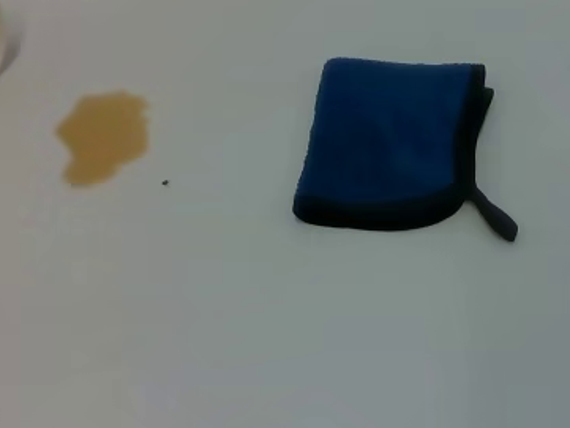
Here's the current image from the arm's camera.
[request] Pretend the robot grabs the stain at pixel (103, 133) and brings it to the blue rag. Does the gripper carry it left or right in the frame?
[reply] right
[request] Is the stain less broad than 2 centimetres?
[reply] No.
